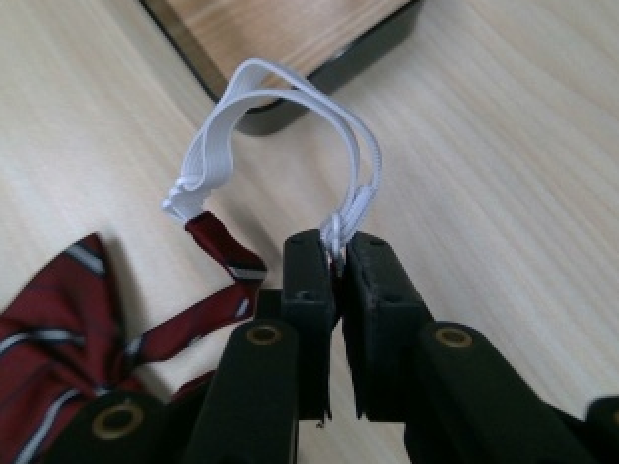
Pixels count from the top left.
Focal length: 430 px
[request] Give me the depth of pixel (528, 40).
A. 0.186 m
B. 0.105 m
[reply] A. 0.186 m
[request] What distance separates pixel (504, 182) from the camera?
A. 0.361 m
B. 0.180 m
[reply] B. 0.180 m
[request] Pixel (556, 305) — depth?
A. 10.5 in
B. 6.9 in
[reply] B. 6.9 in
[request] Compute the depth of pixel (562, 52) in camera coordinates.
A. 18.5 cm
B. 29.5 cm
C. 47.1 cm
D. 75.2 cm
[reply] A. 18.5 cm
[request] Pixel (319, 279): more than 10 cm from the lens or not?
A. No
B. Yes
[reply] A. No
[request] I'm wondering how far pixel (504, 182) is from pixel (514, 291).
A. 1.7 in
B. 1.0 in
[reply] A. 1.7 in
